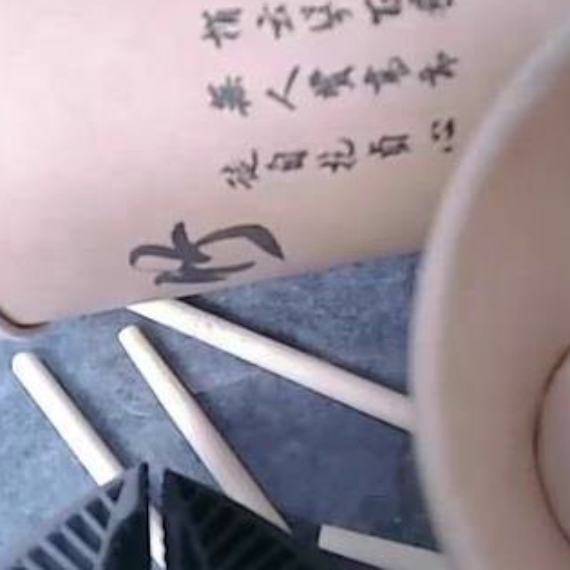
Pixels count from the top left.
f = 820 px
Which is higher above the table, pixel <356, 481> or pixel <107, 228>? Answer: Pixel <107, 228> is higher.
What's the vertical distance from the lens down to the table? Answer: The camera is at 15.4 centimetres.
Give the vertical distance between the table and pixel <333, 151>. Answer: Its height is 5.5 centimetres.
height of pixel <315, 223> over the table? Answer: Its height is 4.6 centimetres.
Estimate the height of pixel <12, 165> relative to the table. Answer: Its height is 6.3 centimetres.
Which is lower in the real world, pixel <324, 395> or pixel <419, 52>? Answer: Pixel <324, 395> is lower.
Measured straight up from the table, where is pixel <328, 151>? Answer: Its height is 5.6 centimetres.
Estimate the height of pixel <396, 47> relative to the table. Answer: Its height is 6.2 centimetres.
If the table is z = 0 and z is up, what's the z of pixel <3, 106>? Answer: It's 6.7 centimetres up.
